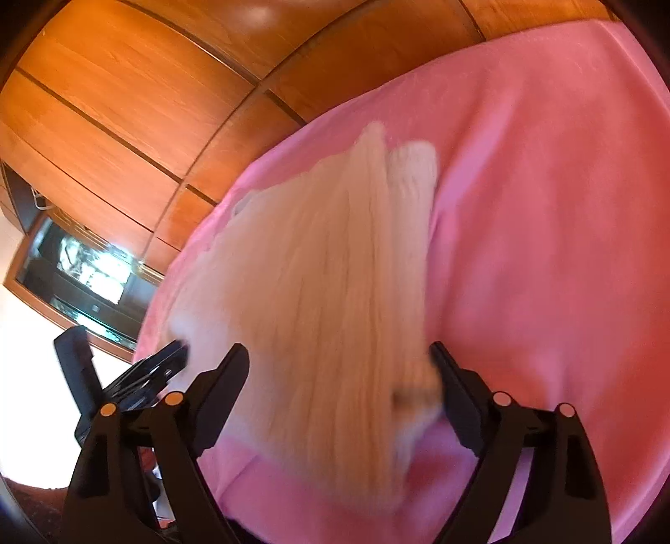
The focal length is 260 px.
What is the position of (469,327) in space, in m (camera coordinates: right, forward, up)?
(0.069, 0.115, -0.026)

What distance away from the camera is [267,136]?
49.5cm

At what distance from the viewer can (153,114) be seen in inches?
16.27

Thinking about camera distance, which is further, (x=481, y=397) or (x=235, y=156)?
(x=235, y=156)

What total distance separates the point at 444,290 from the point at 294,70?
1.499 ft

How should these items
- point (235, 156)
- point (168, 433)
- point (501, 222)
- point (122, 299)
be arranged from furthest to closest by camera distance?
point (122, 299)
point (235, 156)
point (501, 222)
point (168, 433)

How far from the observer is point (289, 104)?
0.420m

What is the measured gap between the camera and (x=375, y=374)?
0.121 metres

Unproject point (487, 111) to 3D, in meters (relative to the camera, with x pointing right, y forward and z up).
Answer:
(0.129, 0.151, 0.136)

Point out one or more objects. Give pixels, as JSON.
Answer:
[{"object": "sweater", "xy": [318, 272]}, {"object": "wardrobe", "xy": [126, 96]}]

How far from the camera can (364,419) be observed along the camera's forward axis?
0.113 metres

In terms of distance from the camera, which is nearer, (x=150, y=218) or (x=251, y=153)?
(x=251, y=153)

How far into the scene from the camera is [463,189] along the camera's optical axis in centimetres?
14.8

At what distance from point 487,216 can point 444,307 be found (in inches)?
2.40

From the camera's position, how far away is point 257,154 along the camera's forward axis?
0.540m

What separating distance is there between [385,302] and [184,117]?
609 millimetres

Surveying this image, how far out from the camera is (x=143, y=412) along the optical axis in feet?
0.206

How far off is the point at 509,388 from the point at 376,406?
0.213 feet
